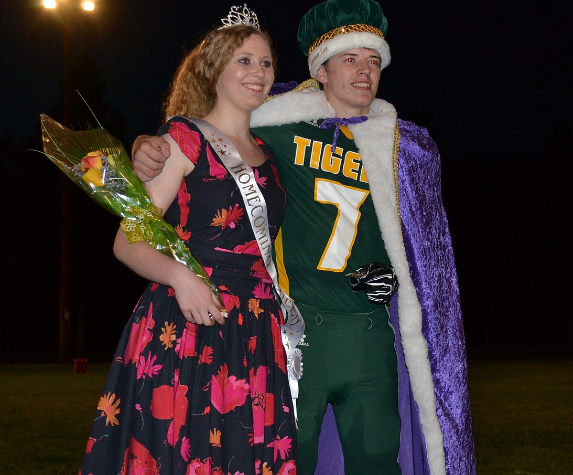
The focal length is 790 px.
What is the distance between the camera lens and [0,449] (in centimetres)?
635

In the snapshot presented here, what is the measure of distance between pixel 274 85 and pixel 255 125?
320 millimetres

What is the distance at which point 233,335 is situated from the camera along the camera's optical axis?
2515mm

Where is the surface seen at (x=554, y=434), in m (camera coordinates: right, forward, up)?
(2.54, 7.47, -1.87)

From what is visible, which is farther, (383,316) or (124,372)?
(383,316)

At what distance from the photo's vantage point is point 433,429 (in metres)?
3.32

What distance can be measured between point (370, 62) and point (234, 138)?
3.14ft

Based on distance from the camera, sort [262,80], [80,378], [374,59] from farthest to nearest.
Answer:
[80,378]
[374,59]
[262,80]

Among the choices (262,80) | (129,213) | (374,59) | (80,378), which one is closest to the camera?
(129,213)

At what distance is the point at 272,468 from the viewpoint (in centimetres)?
248

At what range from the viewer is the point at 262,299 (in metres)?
2.65

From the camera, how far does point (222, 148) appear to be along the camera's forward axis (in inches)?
105

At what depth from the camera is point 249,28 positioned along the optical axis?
2.90 m

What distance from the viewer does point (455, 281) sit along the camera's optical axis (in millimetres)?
3495

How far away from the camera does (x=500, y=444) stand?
22.7ft

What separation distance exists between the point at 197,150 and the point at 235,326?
23.5 inches

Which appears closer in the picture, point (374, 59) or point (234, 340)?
point (234, 340)

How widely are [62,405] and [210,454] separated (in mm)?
7066

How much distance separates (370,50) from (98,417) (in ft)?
6.48

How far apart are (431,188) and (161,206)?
1.40m

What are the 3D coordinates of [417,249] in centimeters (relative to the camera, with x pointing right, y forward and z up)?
(55, 330, -5)

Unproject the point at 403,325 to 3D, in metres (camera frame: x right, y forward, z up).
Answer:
(0.49, 3.30, -0.37)

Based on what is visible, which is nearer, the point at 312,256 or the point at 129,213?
the point at 129,213
